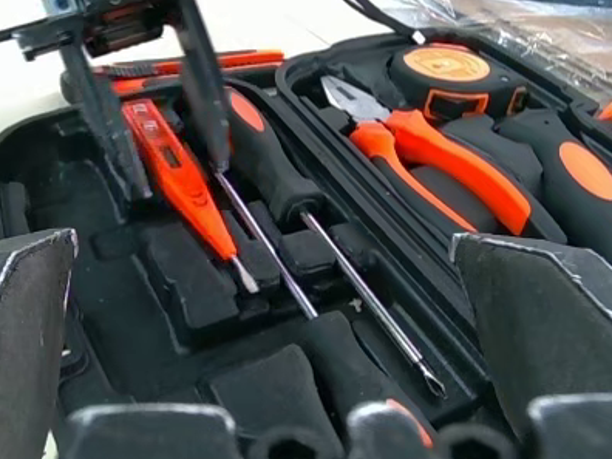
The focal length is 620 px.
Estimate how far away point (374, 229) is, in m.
0.245
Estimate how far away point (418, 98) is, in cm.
32.0
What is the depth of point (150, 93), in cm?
30.2
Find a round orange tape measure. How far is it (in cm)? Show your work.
Position in the image: (445, 81)
Opposite edges: (397, 86), (519, 76)
Size in the image = √((519 - 397)² + (86 - 76)²) = 122 px
Actual size ≈ 6.4 cm
Distance = focal length · actual size / size in the image = 620 · 6.4 / 122 = 32.5 cm
